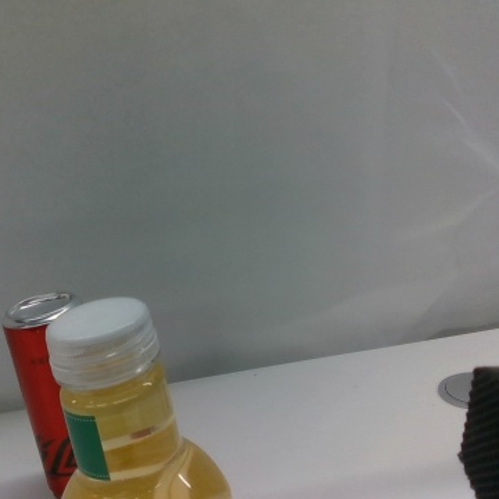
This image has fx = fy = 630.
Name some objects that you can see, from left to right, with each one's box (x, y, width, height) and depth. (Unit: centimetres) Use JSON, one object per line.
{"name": "red soda can", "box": [3, 292, 76, 206], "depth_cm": 42.7}
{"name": "yellow juice bottle", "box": [47, 298, 184, 201], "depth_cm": 21.9}

